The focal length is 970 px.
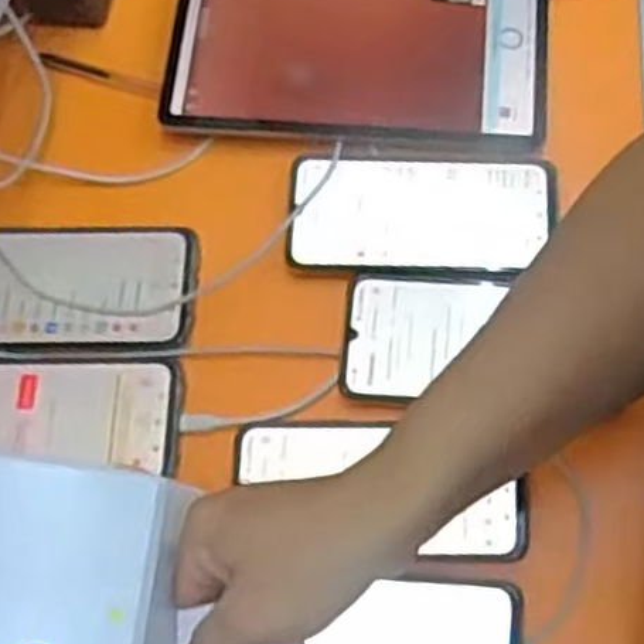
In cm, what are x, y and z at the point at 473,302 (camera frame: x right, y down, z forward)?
(9.4, -1.2, 59.3)

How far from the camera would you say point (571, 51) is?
26.70 inches

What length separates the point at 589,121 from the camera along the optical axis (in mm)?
696

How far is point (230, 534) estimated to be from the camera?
1.429 feet

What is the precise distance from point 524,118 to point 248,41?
19.1 centimetres

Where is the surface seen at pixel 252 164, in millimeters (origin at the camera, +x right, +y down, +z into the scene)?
(-44, -104, 651)

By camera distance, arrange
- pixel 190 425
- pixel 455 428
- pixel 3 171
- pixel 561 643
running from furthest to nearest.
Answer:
1. pixel 3 171
2. pixel 190 425
3. pixel 561 643
4. pixel 455 428

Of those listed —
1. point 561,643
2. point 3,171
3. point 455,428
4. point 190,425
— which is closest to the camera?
point 455,428

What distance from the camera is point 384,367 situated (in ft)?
1.925

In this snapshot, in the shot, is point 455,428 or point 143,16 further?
point 143,16

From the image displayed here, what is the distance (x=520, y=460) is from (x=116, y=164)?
14.20 inches

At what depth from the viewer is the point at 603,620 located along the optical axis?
0.537 meters

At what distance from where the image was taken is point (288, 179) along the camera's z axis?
0.649m

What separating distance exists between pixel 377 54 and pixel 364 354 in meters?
0.205

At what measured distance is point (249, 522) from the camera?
43.7 centimetres

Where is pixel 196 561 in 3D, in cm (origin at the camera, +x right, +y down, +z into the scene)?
(-5.5, 10.6, 44.5)

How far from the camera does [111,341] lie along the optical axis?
0.628 metres

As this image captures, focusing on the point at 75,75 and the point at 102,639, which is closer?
the point at 102,639

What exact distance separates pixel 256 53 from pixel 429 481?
1.138 ft

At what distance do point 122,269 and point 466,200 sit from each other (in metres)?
0.223

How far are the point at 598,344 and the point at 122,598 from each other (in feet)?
0.772

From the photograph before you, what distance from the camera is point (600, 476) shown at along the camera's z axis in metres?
0.554

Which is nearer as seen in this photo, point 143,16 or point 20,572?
point 20,572
